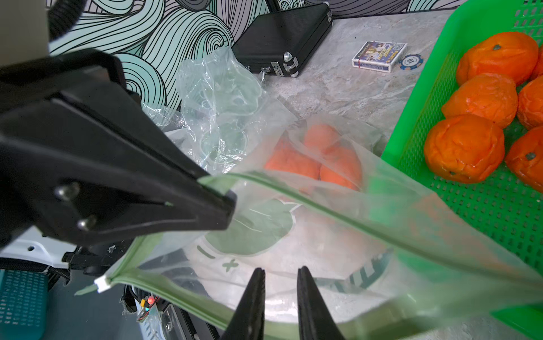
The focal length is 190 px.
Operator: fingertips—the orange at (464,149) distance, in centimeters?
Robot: About 25.7 cm
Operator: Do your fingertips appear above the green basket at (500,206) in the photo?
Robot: No
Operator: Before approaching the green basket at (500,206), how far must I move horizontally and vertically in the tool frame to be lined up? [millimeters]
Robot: 262 mm right and 49 mm down
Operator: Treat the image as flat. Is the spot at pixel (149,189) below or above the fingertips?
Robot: Above
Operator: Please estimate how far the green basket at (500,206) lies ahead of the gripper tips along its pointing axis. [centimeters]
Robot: About 12.1 cm
